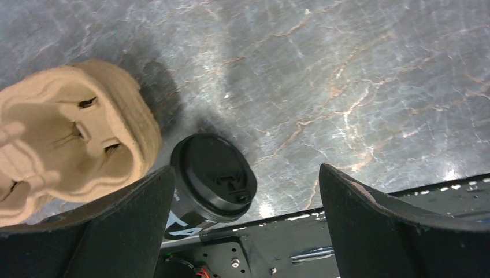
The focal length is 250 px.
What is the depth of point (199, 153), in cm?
22.2
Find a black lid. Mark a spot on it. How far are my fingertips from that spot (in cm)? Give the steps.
Where the fingertips would meet: at (245, 171), depth ≈ 14.9 cm
Black lid: at (213, 170), depth ≈ 22.1 cm
Forward = object depth − fingertip depth = 22.1 − 14.9 = 7.2 cm
Right of the fingertips ≈ -2.9 cm
Down from the fingertips ≈ 0.9 cm
Total distance = √(forward² + right² + down²) = √(7.2² + (-2.9)² + 0.9²) = 7.8 cm
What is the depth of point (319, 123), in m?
0.260
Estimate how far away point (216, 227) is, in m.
0.321
